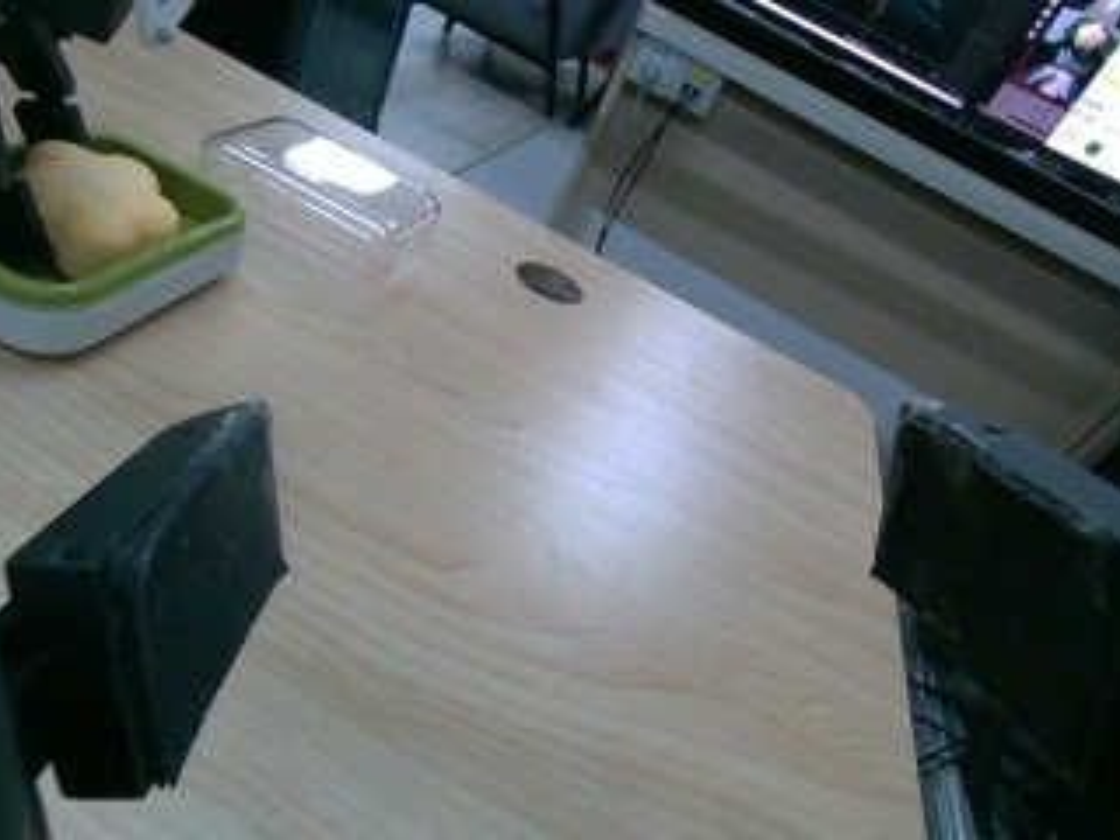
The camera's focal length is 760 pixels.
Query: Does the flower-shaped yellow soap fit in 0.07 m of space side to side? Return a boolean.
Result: True
